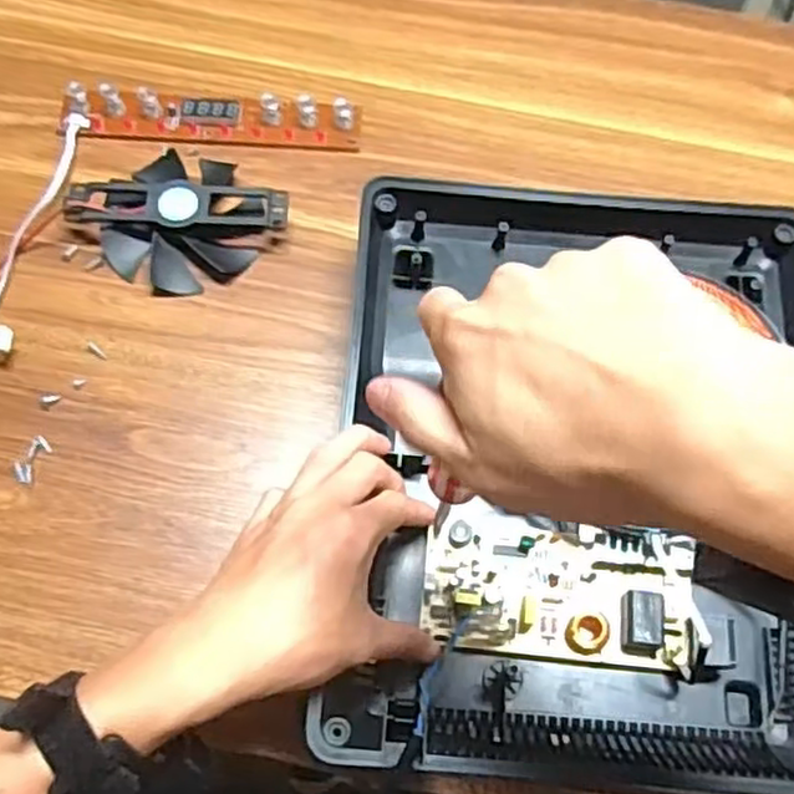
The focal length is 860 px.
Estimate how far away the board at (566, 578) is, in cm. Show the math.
Edges: (422, 581), (711, 633)
True size: about 15.8 cm
Size in pixels = sqrt((711 - 422)^2 + (633 - 581)^2) = 294 px
Distance from the camera = focal length * true size / size in pixels = 860 * 15.8 / 294 = 46.2 cm
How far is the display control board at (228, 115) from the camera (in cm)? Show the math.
Edges: (63, 110), (358, 127)
True size: about 20.2 cm
Size in pixels = sqrt((358 - 63)^2 + (127 - 110)^2) = 295 px
Distance from the camera = focal length * true size / size in pixels = 860 * 20.2 / 295 = 58.9 cm
